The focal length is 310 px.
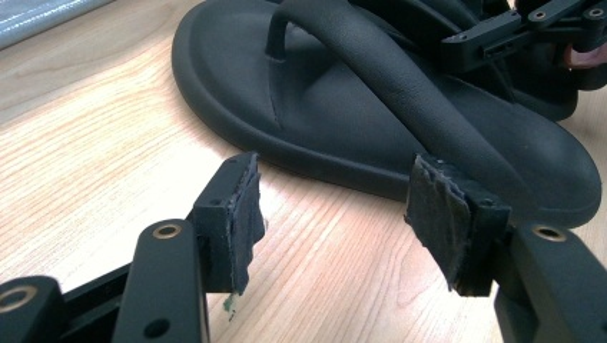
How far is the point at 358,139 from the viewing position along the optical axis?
0.167 meters

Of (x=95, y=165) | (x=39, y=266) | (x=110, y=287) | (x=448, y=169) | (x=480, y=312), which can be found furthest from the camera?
(x=480, y=312)

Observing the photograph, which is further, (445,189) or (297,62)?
(297,62)

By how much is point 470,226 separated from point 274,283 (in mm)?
101

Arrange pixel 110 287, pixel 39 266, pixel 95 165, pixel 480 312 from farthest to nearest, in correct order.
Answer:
pixel 480 312 → pixel 95 165 → pixel 39 266 → pixel 110 287

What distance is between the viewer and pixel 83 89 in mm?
165

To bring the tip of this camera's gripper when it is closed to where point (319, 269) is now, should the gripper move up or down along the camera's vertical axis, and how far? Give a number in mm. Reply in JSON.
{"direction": "down", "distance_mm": 47}

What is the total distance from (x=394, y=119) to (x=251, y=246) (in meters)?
0.119

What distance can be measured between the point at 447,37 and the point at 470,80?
0.038m

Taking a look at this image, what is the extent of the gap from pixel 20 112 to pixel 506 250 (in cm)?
20.7

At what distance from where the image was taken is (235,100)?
0.163 meters

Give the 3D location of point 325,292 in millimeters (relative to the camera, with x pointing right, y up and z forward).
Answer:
(11, -59, 153)

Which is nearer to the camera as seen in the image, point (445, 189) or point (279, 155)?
point (445, 189)

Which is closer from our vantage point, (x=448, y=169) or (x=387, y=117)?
(x=448, y=169)

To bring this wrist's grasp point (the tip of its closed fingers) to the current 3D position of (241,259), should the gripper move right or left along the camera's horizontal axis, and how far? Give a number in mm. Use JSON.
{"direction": "left", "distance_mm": 26}

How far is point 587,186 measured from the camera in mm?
183

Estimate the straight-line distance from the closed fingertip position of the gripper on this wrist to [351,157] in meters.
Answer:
0.057

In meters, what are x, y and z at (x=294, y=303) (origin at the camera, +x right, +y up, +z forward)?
(-0.005, -0.063, 0.147)

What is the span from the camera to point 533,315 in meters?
0.062

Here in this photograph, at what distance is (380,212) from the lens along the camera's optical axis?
0.180m

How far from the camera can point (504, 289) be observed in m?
0.070

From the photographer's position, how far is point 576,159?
7.41 inches

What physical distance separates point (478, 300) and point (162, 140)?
194 millimetres

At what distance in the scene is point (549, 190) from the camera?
0.180 meters

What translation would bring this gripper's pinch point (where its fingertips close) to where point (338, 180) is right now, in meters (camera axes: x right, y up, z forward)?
(0.009, -0.003, 0.061)

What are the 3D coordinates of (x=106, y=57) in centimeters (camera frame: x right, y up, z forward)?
(-11.3, 6.5, 17.6)

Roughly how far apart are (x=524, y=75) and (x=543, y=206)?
0.357ft
